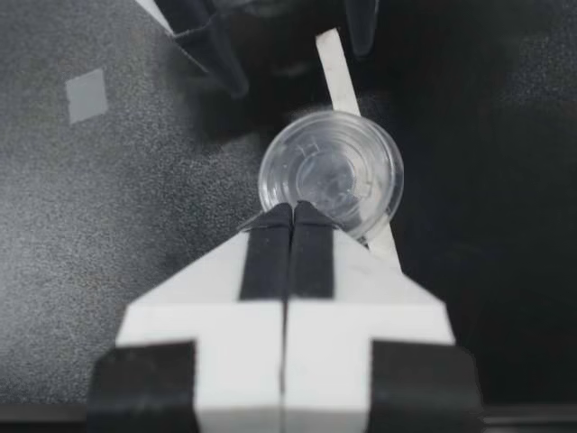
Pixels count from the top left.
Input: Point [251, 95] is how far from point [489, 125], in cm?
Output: around 9 cm
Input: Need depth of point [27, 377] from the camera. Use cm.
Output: around 23 cm
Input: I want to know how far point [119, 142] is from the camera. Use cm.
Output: around 24 cm
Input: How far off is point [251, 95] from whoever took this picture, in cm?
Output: around 23 cm
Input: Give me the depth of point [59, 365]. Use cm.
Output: around 23 cm
